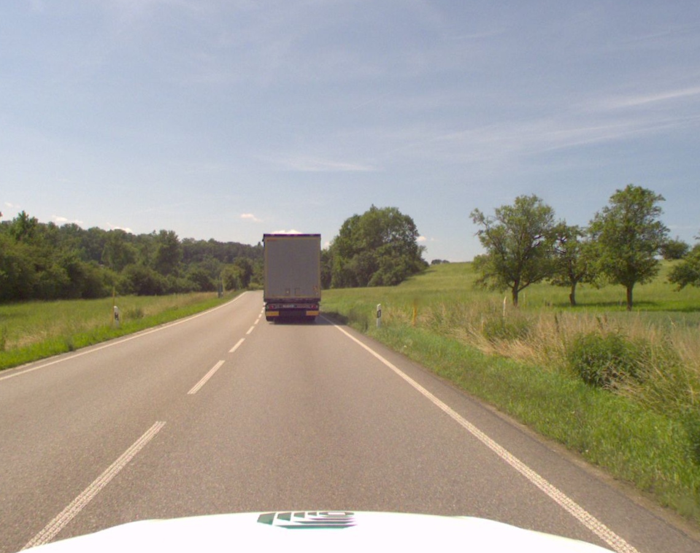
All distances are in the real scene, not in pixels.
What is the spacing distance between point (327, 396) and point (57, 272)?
72.8 m

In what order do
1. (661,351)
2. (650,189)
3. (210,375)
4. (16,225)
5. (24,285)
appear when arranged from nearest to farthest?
1. (661,351)
2. (210,375)
3. (650,189)
4. (24,285)
5. (16,225)

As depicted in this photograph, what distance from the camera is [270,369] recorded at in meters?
11.5

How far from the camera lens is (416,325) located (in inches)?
846

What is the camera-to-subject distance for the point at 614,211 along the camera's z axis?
103 feet

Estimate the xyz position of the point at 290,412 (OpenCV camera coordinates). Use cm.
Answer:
(-77, 168, 737)

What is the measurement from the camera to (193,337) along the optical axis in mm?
18641

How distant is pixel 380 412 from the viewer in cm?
746

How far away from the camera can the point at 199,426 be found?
6.54m

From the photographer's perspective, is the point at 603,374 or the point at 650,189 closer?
the point at 603,374

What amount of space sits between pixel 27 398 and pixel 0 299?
58.6 m

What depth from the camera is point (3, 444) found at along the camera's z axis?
5641 mm

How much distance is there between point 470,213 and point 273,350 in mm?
20207

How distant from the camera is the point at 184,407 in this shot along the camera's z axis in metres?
7.55

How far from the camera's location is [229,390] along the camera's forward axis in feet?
29.1

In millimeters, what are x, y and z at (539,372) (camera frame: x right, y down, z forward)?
(3032, 1565, 10012)

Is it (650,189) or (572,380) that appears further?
(650,189)

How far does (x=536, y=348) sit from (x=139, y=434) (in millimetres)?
6976

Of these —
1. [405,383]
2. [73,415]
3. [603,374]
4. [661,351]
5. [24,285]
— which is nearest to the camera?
[73,415]

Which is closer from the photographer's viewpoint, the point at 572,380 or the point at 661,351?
the point at 661,351

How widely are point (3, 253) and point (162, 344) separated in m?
50.4

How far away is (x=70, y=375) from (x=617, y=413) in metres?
8.74

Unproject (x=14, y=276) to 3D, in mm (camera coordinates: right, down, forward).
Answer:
(-34167, 51, 57444)
